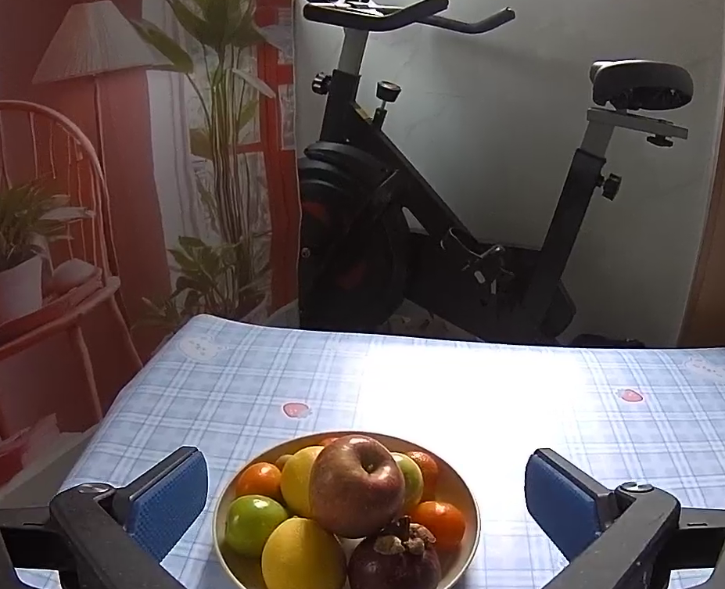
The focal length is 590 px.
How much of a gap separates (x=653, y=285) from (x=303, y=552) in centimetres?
130.9

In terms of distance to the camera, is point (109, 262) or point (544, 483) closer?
point (544, 483)

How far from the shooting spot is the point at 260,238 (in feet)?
4.094

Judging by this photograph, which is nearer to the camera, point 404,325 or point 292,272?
point 292,272

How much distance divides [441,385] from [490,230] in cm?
100.0

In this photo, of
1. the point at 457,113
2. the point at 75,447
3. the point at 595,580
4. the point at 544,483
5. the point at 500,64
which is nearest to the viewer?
the point at 595,580

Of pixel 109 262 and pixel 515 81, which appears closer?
pixel 109 262

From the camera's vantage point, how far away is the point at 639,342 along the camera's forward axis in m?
1.420

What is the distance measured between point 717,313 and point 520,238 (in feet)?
2.606

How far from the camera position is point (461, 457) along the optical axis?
496mm

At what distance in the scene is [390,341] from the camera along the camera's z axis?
0.684 meters

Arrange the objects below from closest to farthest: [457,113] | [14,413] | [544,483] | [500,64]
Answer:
1. [544,483]
2. [14,413]
3. [500,64]
4. [457,113]

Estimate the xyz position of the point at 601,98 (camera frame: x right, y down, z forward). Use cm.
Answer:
(41.6, -34.7, 92.4)

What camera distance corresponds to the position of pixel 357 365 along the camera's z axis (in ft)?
2.080

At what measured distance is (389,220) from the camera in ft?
4.374

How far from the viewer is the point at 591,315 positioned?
4.855 feet

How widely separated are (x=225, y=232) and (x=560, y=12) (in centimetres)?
91.9

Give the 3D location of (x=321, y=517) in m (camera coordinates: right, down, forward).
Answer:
(-0.026, 0.139, 0.346)

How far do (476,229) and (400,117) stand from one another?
1.199 ft

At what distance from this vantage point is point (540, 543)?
401 mm

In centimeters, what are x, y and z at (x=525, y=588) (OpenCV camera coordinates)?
(11.5, 20.6, 36.3)

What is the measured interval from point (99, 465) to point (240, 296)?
77.0 centimetres

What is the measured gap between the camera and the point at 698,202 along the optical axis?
121.3 centimetres
